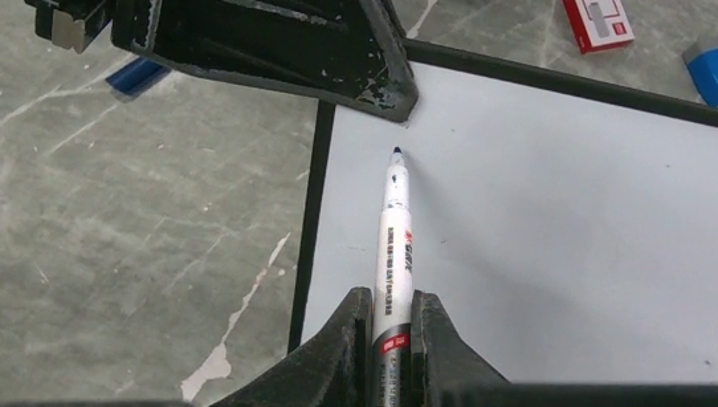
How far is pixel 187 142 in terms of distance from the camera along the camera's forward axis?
1.193ft

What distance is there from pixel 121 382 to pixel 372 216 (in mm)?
188

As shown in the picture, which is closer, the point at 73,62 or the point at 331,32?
the point at 331,32

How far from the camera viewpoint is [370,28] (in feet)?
0.55

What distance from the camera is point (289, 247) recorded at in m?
0.35

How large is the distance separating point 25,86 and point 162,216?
0.363ft

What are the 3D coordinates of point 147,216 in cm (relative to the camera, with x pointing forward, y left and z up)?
(34.9, 12.2, -0.8)

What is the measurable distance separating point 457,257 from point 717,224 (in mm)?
108

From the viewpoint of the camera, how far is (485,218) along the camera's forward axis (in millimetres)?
228

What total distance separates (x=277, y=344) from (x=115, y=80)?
0.599 feet

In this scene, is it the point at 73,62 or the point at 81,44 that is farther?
the point at 73,62

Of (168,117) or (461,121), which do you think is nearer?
(461,121)

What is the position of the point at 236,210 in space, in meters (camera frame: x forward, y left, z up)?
(0.356, 0.073, -0.004)

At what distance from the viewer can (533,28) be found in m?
0.42

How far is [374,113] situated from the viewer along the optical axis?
0.627ft

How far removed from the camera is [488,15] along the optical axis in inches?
16.35

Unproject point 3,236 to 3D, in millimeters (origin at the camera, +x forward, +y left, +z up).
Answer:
(337, 195, -19)

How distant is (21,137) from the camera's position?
0.35 meters

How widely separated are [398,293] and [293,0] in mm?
84

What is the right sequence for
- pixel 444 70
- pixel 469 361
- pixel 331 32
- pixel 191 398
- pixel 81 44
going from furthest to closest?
pixel 191 398 > pixel 444 70 > pixel 331 32 > pixel 81 44 > pixel 469 361

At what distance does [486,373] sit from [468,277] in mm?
162

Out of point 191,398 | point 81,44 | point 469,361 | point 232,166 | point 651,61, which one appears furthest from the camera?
point 651,61

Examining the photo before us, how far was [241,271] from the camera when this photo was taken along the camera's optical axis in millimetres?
347
